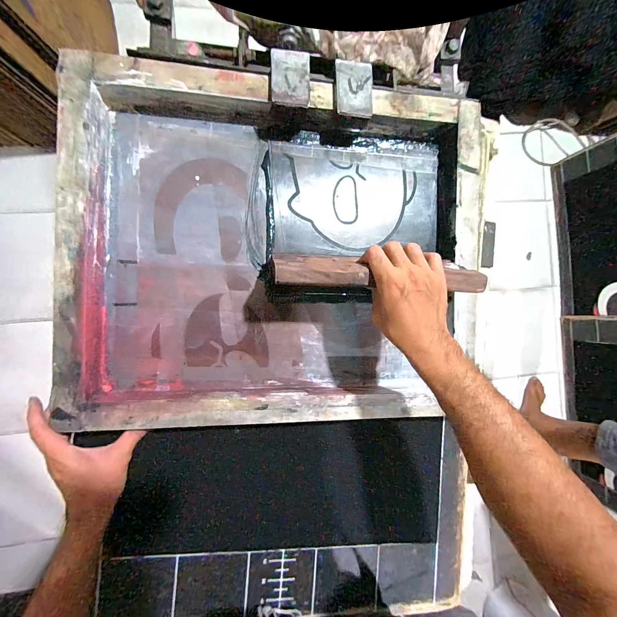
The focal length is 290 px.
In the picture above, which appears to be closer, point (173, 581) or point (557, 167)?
point (173, 581)

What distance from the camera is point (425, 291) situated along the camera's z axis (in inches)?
12.55

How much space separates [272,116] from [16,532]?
5.813 ft

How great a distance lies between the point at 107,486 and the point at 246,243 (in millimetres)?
359

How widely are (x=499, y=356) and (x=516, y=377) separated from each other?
0.404 feet

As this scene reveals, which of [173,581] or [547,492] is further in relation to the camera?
[173,581]

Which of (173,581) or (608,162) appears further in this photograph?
(608,162)

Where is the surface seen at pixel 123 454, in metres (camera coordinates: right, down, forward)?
(-0.241, 0.191, 0.380)

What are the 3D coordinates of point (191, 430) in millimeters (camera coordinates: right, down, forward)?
(-177, 185, 439)

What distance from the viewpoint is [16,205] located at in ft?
3.902

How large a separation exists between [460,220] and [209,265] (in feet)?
1.249

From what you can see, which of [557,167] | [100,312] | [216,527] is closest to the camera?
[100,312]

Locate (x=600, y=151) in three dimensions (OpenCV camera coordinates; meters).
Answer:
(1.174, -0.632, 1.172)

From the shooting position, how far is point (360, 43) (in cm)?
40.9

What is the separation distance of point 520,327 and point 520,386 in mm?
274

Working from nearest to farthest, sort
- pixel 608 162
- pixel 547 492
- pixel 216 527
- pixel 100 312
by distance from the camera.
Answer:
pixel 547 492 < pixel 100 312 < pixel 216 527 < pixel 608 162

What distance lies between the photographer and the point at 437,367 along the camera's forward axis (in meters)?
0.301

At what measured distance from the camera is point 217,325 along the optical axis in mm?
420

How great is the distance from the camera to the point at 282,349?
440 millimetres

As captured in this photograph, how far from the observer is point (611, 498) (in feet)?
3.934

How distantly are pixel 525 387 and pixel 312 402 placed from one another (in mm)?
1364

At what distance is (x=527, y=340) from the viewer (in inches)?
54.86

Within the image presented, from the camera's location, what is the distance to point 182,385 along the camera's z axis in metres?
0.410
